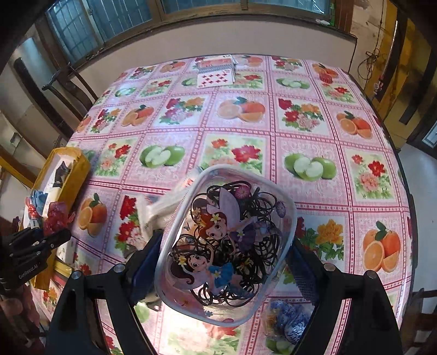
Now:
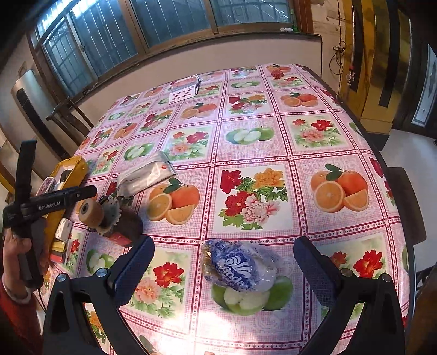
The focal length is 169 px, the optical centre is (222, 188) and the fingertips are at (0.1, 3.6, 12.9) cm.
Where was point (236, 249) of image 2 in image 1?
[301, 314]
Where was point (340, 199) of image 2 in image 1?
[380, 260]
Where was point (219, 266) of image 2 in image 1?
[287, 332]
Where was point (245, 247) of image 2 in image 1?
[308, 311]
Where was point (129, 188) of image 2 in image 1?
[159, 221]
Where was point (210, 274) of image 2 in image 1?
[274, 332]
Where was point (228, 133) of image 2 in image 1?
[286, 157]
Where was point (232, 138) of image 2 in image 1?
[293, 167]
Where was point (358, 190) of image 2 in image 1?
[393, 252]
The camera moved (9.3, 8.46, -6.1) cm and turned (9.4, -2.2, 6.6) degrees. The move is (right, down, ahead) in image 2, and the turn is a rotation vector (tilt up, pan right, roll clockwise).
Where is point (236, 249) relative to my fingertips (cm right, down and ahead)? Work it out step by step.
In image 1: (301, 314)
Lens distortion: too large to triangulate
Depth ≈ 16.2 cm
Right of the camera ≈ 1.4 cm
Down from the camera ≈ 6.2 cm
Offset = (right, down, depth) - fingertips = (1.4, 6.2, 16.2) - (0.1, 3.6, 12.9) = (1.3, 2.6, 3.3) cm
Between the fingers? no
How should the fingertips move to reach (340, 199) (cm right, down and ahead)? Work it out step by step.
In image 1: (380, 260)
Lens distortion: too large to triangulate
Depth ≈ 17.8 cm
Right of the camera ≈ 15.2 cm
Down from the camera ≈ 1.4 cm
Offset = (right, down, depth) - fingertips = (15.2, 1.4, 17.8) - (0.1, 3.6, 12.9) = (15.1, -2.2, 4.9) cm
Between the fingers? no
